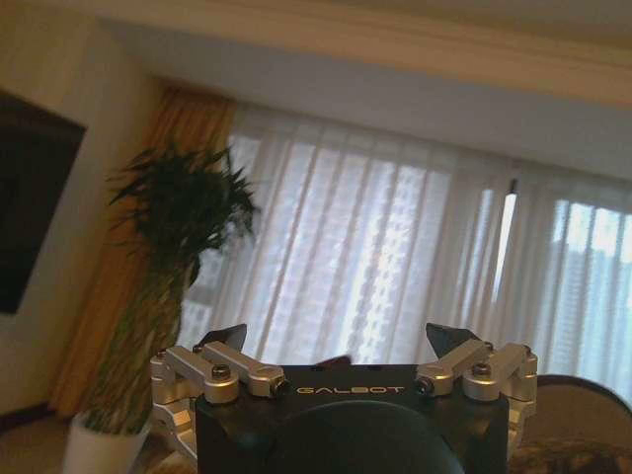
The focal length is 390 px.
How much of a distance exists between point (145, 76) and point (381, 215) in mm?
1718

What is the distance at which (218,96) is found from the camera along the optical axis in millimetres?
2566

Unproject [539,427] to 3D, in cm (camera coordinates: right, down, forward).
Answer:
(93.8, 77.9, 160.1)

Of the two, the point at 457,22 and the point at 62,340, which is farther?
the point at 62,340

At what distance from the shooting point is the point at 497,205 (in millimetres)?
2451

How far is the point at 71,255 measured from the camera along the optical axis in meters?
2.216

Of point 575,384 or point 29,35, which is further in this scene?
point 29,35

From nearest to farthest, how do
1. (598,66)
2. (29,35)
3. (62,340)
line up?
(598,66)
(29,35)
(62,340)

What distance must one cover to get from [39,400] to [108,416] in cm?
95.9

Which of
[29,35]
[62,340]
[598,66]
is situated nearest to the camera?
[598,66]

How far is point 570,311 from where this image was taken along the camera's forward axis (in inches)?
90.26

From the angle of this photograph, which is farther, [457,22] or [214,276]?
[214,276]

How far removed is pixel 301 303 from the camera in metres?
2.436

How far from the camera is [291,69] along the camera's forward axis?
198.1cm

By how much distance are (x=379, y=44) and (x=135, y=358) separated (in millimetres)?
1767

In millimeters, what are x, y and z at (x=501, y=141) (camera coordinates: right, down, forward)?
(1026, -545, 2131)

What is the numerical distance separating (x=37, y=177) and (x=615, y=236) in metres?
3.128

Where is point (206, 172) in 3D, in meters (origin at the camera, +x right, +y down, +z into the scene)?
(-0.495, -0.312, 1.781)

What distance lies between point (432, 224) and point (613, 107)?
1.092 meters

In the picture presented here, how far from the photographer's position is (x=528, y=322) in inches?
91.08

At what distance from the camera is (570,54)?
1.620 m

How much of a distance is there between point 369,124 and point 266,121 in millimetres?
753

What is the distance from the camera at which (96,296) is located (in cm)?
239.9
